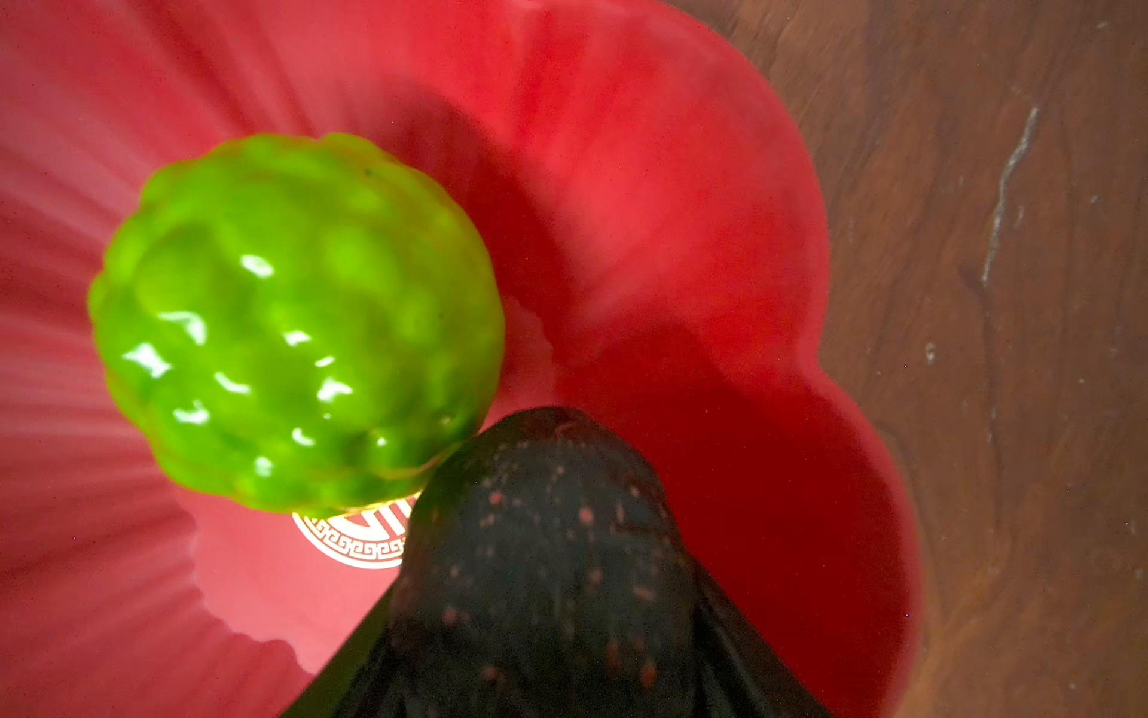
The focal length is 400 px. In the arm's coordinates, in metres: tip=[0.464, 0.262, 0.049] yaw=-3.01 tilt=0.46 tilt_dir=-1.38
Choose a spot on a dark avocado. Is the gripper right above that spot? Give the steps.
Dark avocado: pixel (547, 535)
Where the gripper would land: (550, 517)
Error right in the picture ≈ 0.001 m
Error up in the picture ≈ 0.023 m (measured parallel to the ground, though from here the point appears below the landing spot)
Picture right, in the arm's axes = (cos(yaw), sin(yaw)) = (cos(-3.01), sin(-3.01)) = (-0.991, -0.131)
Picture up, in the arm's axes = (-sin(yaw), cos(yaw)) = (0.131, -0.991)
Move = error right * picture right + error up * picture up = 0.001 * (-0.991, -0.131) + 0.023 * (0.131, -0.991) = (0.002, -0.023) m
Goal = tip + move = (0.464, 0.262) + (0.002, -0.023) = (0.466, 0.239) m
Length of the move = sqrt(0.002^2 + (-0.023)^2) = 0.023 m
Lined up (within 0.02 m)? 0.023 >= 0.02, so no
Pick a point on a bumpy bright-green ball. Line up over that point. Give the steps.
Bumpy bright-green ball: pixel (298, 323)
Where the gripper would land: (550, 517)
Error right in the picture ≈ -0.040 m
Error up in the picture ≈ 0.055 m
Picture right, in the arm's axes = (cos(yaw), sin(yaw)) = (cos(-3.01), sin(-3.01)) = (-0.991, -0.131)
Picture up, in the arm's axes = (-sin(yaw), cos(yaw)) = (0.131, -0.991)
Move = error right * picture right + error up * picture up = -0.040 * (-0.991, -0.131) + 0.055 * (0.131, -0.991) = (0.047, -0.049) m
Goal = tip + move = (0.464, 0.262) + (0.047, -0.049) = (0.511, 0.213) m
Length of the move = sqrt(0.047^2 + (-0.049)^2) = 0.068 m
Lined up to begin with (within 0.02 m)? 0.068 >= 0.02, so no
